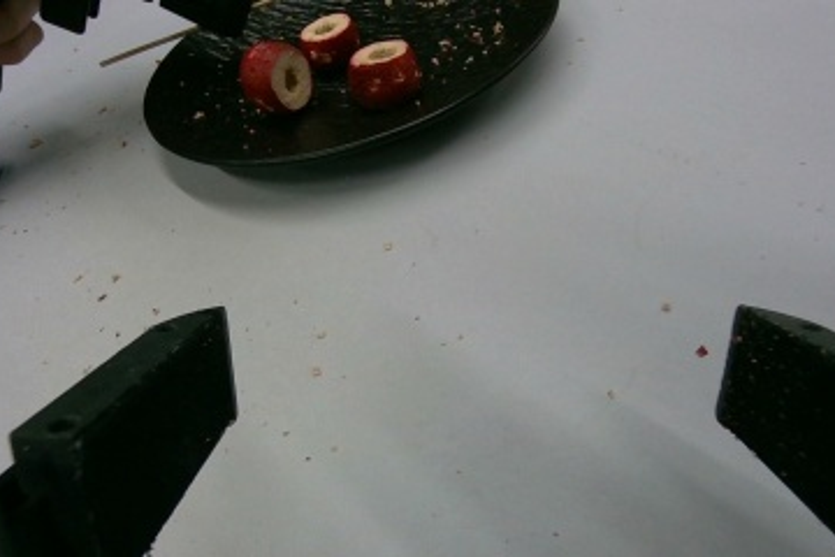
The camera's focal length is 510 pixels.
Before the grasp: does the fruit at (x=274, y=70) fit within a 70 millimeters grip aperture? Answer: Yep
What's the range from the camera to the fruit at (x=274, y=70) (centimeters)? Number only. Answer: 21.2
